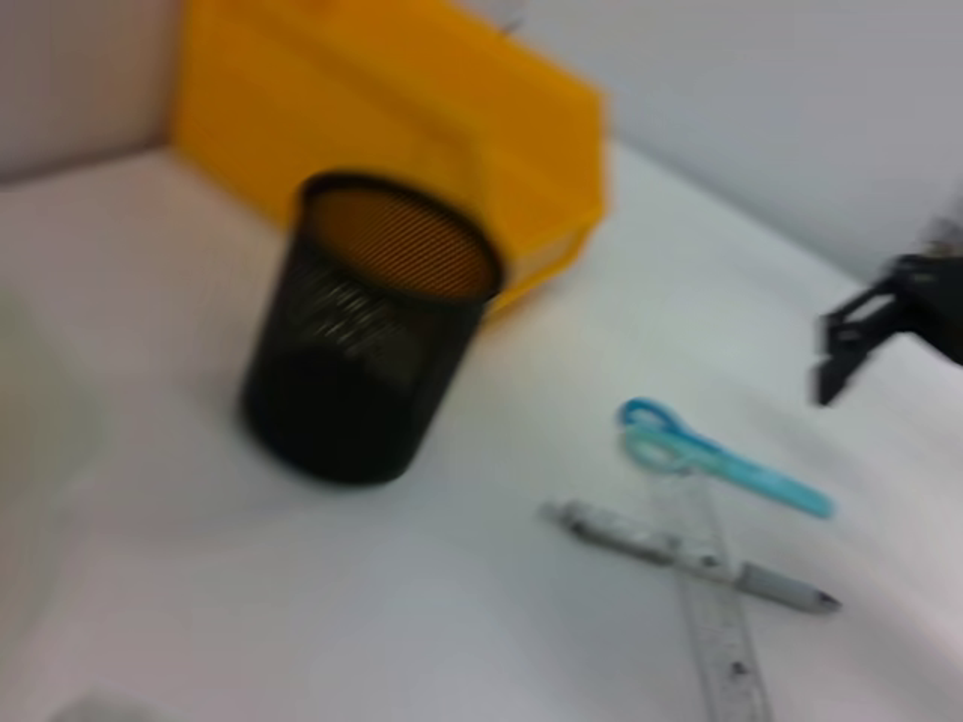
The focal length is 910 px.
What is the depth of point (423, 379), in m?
0.341
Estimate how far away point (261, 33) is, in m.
0.448
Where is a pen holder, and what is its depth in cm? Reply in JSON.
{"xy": [370, 330], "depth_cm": 31.9}
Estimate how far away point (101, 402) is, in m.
0.353
